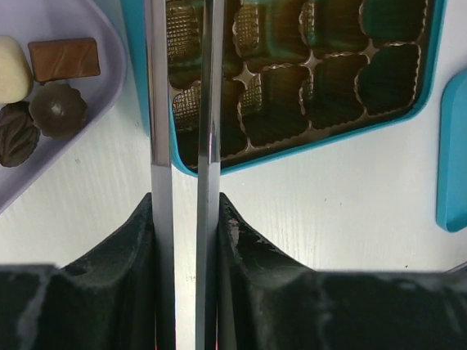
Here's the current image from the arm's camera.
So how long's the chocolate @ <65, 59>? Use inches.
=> 1.3
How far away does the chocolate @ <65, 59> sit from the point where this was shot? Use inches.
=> 7.1
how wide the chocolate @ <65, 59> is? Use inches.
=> 0.8
